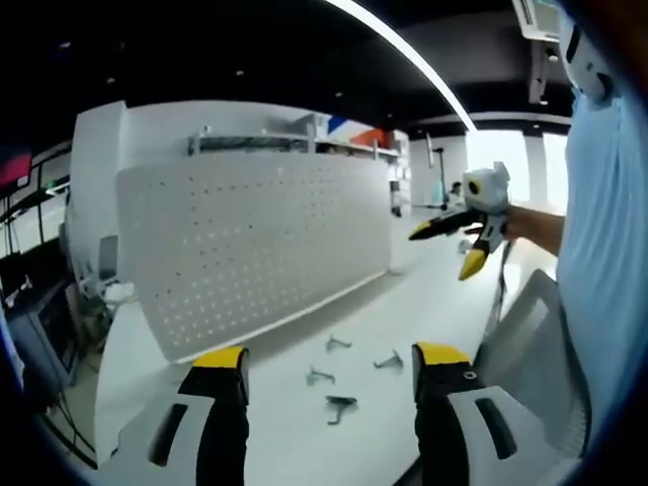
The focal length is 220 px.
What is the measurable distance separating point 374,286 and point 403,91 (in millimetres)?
3603

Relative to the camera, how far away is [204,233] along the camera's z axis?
1.079ft

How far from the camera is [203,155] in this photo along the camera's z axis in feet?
0.990

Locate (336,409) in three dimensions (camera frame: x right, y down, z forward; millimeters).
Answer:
(13, 226, 238)

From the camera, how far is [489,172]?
24.0 cm

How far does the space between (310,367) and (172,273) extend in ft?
0.939

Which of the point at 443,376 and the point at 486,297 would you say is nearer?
the point at 443,376

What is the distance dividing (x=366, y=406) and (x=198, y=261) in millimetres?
353

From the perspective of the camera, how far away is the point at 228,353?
0.094 meters

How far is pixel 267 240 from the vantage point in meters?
0.416

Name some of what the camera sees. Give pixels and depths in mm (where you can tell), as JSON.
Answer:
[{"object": "white perforated mounting plate", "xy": [254, 243], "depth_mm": 398}, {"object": "light blue shirt", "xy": [608, 263]}]

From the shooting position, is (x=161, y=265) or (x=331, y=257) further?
(x=331, y=257)

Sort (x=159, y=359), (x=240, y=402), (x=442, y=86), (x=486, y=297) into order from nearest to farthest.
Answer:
(x=240, y=402) < (x=159, y=359) < (x=486, y=297) < (x=442, y=86)

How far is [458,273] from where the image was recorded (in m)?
0.624

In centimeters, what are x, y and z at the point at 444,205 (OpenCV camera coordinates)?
(128.9, -46.7, 207.2)

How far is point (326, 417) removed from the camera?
225 mm

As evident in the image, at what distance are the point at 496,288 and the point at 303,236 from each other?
57.0 centimetres

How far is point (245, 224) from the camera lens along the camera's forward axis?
1.246 ft
